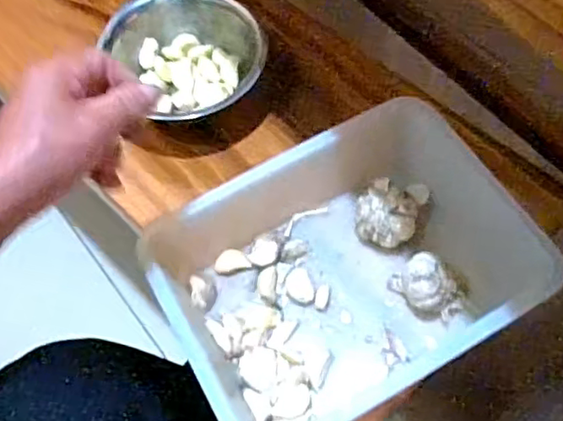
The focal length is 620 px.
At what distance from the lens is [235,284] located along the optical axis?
53.4 centimetres

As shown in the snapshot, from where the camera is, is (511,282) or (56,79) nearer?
(56,79)

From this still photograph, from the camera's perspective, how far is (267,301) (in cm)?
52.2

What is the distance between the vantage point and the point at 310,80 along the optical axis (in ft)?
2.15

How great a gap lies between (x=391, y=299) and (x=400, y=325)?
0.080 feet

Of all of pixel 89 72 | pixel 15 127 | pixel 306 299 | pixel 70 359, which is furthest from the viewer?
pixel 306 299

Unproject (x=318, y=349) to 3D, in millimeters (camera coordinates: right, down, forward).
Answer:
(30, 112, 498)

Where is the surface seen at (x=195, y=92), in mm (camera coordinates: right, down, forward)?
(-87, -120, 636)

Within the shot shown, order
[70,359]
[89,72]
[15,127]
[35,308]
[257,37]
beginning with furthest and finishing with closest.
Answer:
[35,308]
[257,37]
[70,359]
[89,72]
[15,127]

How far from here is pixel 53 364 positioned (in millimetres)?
463

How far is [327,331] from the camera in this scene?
0.51 meters

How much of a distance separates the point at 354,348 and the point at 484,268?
0.13 metres

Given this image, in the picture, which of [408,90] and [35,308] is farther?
[35,308]

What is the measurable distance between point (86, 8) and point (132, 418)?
0.48 metres

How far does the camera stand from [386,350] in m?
0.49

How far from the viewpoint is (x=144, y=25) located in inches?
24.70

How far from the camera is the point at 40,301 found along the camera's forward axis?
1.08 meters

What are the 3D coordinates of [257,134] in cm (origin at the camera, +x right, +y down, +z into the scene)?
(-2.4, -7.5, 62.2)

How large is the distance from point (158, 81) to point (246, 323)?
291 millimetres

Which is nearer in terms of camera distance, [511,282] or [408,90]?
[511,282]

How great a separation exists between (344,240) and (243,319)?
0.11 metres

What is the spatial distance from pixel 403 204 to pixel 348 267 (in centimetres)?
7.2

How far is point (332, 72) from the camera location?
661mm
